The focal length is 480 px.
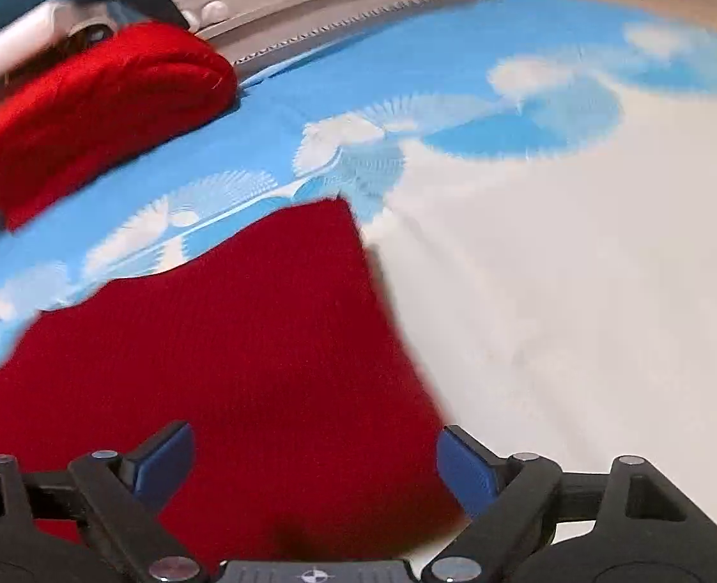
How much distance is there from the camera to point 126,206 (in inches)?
27.45

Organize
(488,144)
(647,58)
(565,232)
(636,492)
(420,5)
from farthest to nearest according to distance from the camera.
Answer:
(420,5), (647,58), (488,144), (565,232), (636,492)

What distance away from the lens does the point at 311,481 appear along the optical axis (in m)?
0.215

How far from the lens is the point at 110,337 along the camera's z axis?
35.7 centimetres

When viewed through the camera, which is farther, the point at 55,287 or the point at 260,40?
the point at 260,40

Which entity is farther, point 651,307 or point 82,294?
point 82,294

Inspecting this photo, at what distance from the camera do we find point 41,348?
1.245ft

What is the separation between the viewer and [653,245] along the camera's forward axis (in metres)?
0.302

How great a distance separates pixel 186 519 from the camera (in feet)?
0.700

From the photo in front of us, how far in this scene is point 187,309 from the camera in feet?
1.156

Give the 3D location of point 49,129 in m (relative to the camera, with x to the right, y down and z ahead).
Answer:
(-0.590, -0.328, 0.755)

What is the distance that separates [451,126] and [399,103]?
0.477ft

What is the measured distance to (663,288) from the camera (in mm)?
272

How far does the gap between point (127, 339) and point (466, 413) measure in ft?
0.861

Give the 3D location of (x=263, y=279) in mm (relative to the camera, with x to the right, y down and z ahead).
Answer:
(-69, -9, 346)

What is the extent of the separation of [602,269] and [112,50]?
3.040 feet

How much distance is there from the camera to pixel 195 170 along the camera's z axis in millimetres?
715

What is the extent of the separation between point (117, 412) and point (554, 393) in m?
0.276

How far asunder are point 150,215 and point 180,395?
433 millimetres

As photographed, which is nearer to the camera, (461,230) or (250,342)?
(250,342)

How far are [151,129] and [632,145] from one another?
2.764 ft

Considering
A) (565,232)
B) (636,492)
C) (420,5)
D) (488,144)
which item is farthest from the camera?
(420,5)

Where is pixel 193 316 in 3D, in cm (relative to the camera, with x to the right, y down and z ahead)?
(-12.3, 1.8, 34.4)
